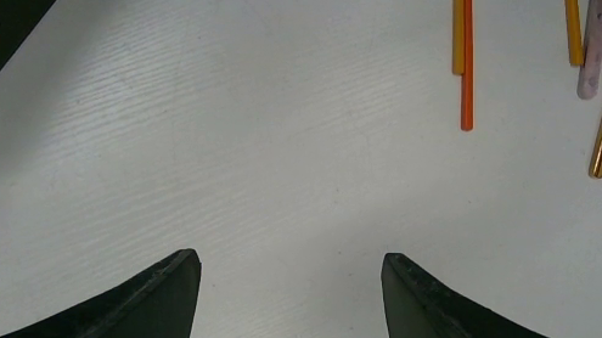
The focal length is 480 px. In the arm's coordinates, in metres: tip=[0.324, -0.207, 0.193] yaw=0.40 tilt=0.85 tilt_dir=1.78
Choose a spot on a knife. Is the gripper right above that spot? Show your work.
Knife: at (595, 20)
Going straight down, the gripper lands at: (248, 219)
Offset right in the picture ≈ 0.252 m
Offset up in the picture ≈ 0.144 m
Picture right, in the arm's axes = (cos(yaw), sin(yaw)) = (cos(0.40), sin(0.40)) = (0.921, 0.389)
Picture up, in the arm's axes = (-sin(yaw), cos(yaw)) = (-0.389, 0.921)
Move = offset right * picture right + offset up * picture up = 0.252 * (0.921, 0.389) + 0.144 * (-0.389, 0.921) = (0.176, 0.231) m
New position = tip + move = (0.324, -0.207) + (0.176, 0.231) = (0.500, 0.024) m
Distance to move = sqrt(0.176^2 + 0.231^2) = 0.290 m
Lined up (within 0.02 m)? 0.290 >= 0.02, so no
